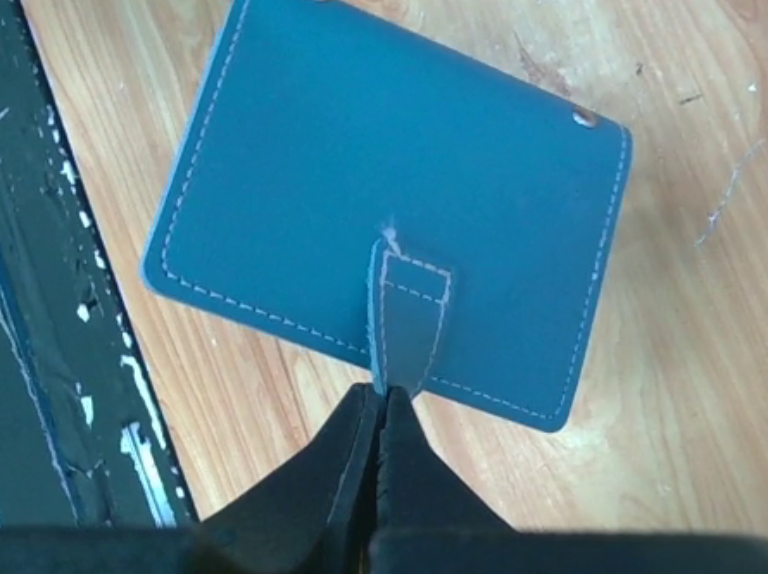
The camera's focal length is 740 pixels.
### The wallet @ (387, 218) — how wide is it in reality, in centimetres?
10 centimetres

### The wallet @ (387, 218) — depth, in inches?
6 inches

